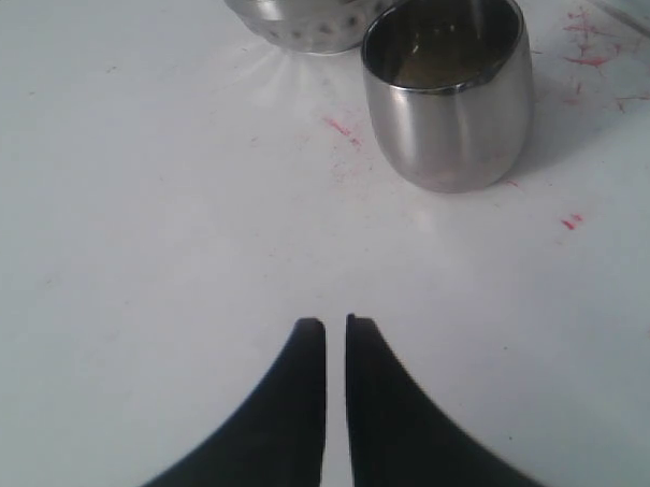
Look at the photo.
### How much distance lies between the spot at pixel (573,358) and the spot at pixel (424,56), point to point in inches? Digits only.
9

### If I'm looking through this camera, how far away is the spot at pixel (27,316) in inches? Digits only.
16

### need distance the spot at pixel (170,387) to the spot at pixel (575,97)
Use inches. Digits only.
13

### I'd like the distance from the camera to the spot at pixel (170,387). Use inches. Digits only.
13

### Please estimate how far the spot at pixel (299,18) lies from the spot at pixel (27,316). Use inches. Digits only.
12

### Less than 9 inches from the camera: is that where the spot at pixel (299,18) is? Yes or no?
no

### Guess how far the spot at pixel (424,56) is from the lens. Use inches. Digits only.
15

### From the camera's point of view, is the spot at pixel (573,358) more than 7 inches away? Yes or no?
yes

